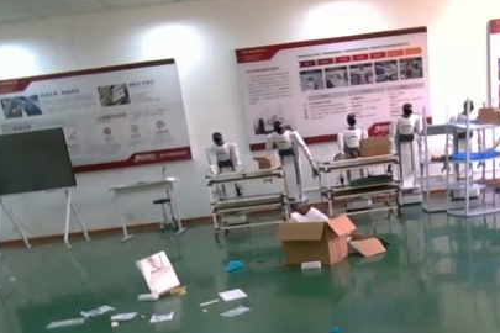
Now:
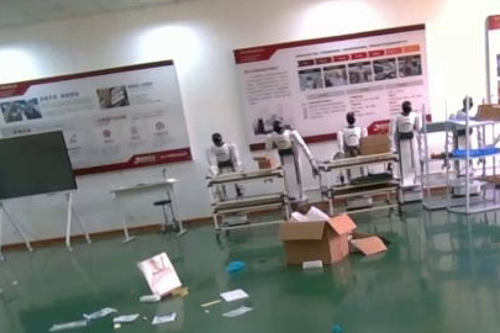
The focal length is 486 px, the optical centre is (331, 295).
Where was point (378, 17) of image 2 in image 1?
[380, 19]
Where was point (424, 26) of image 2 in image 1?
[425, 29]
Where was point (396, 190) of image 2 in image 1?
[396, 192]
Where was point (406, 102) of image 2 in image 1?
[407, 105]
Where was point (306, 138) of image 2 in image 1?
[307, 139]
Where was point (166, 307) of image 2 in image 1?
[164, 306]
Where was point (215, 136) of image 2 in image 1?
[215, 135]
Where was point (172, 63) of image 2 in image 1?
[173, 62]
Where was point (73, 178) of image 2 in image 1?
[72, 175]
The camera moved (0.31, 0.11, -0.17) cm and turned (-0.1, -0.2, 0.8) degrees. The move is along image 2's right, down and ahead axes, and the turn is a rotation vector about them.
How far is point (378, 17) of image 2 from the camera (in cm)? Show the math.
Same point in image 1: (380, 19)
Lens distortion: small
Corrected for the turn = (380, 19) rotated by (0.1, 0.2, -0.8) degrees = (378, 17)
Parallax in x = 378 - 378 = 0 px, too small to triangulate
Estimated depth ≈ 563.7 cm
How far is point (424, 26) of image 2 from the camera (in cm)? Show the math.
Same point in image 1: (425, 29)
Lens distortion: small
Corrected for the turn = (425, 29) rotated by (0.1, 0.2, -0.8) degrees = (423, 26)
Parallax in x = 423 - 424 = -1 px, too small to triangulate
Estimated depth ≈ 564.4 cm
